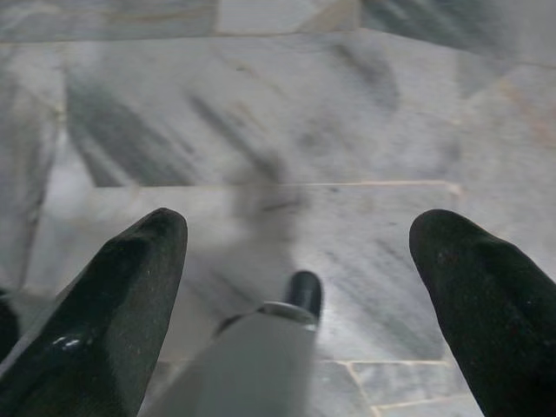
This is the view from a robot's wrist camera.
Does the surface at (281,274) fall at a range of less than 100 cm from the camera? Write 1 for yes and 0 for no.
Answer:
1
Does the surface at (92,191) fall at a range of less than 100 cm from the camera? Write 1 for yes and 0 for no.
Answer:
1
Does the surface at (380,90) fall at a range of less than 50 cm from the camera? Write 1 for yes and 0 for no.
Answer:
0
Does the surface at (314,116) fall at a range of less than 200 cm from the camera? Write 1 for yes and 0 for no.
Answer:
1
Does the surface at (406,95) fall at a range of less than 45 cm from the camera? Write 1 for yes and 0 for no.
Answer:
0
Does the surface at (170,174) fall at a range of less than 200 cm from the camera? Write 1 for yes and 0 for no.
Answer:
1
